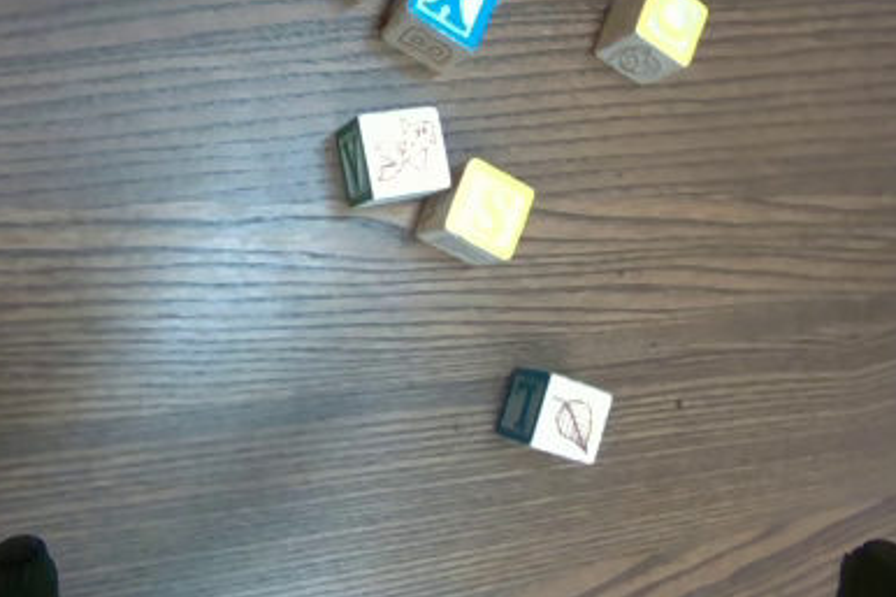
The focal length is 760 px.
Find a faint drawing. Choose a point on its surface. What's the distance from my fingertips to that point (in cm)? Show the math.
Where the fingertips would meet: pixel (431, 580), depth ≈ 9.5 cm
Faint drawing: pixel (402, 156), depth ≈ 26.8 cm
Forward = object depth − fingertip depth = 26.8 − 9.5 = 17.3 cm
Right of the fingertips ≈ -1.2 cm
Down from the fingertips ≈ -8.9 cm
Straight-line distance = √(forward² + right² + down²) = √(17.3² + (-1.2)² + (-8.9)²) = 19.5 cm
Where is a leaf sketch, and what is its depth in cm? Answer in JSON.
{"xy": [572, 416], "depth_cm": 29.4}
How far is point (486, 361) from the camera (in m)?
0.314
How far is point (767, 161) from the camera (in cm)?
37.3
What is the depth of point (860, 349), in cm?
39.7
